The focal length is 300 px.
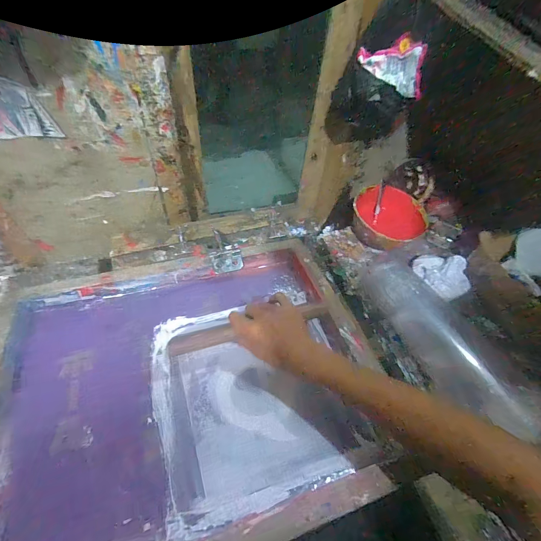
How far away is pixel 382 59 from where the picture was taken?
1.715 ft

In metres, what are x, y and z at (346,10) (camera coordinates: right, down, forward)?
(0.149, -0.509, 0.588)

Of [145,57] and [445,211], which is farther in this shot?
[445,211]

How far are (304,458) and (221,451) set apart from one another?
0.370ft

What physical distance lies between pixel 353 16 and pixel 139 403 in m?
0.79

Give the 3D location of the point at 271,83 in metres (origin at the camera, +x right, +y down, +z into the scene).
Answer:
(0.004, -0.465, 0.747)

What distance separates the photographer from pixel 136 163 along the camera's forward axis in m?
0.59

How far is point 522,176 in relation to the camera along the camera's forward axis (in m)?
0.54

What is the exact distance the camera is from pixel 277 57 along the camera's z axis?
0.70 metres

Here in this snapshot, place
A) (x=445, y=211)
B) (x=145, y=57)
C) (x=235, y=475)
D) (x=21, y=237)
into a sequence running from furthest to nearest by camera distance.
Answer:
(x=445, y=211), (x=21, y=237), (x=145, y=57), (x=235, y=475)

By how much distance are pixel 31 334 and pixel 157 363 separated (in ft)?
0.68

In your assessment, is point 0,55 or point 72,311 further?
point 72,311

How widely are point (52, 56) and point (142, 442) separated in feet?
1.85

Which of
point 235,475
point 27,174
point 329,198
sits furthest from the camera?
point 329,198

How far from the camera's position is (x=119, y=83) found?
1.595 ft

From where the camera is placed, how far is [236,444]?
413 mm

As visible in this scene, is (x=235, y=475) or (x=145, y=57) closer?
(x=235, y=475)

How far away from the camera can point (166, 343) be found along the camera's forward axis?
1.676ft

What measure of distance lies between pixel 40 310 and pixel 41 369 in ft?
0.35

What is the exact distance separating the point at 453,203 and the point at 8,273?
970 millimetres

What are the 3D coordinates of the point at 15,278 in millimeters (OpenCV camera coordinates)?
(-501, 16, 590)

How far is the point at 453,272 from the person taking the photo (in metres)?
0.62

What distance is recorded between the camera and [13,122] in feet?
1.55
